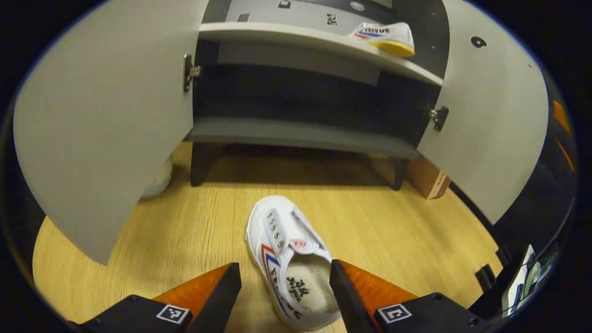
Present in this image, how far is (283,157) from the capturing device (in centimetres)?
48.0

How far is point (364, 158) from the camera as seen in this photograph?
1.865ft

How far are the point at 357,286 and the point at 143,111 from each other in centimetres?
23.4

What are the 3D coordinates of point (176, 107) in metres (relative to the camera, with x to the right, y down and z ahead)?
(-0.147, -0.088, 0.198)

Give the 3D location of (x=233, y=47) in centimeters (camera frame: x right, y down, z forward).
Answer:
(-16.3, -37.4, 41.5)

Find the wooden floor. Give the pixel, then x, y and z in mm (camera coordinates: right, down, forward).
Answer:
[190, 231], at (-160, 109, 244)

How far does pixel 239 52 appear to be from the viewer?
0.430 metres

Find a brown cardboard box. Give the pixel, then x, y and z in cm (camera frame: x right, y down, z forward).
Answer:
[429, 178], at (35.9, 2.7, 42.8)

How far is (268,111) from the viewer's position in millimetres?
423

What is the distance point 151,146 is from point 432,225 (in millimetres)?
553

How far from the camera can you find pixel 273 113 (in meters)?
0.416

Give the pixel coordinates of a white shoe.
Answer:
(291,261)

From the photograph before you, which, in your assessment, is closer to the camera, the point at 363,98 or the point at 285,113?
the point at 285,113

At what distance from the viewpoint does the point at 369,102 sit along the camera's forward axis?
0.578 m

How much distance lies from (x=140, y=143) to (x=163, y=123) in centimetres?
5.2

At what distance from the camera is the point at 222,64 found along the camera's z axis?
443 millimetres

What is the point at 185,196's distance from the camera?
0.303 meters

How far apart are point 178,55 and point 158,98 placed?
0.236 ft

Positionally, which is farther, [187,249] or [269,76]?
[269,76]

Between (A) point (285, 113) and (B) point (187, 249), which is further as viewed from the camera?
(A) point (285, 113)
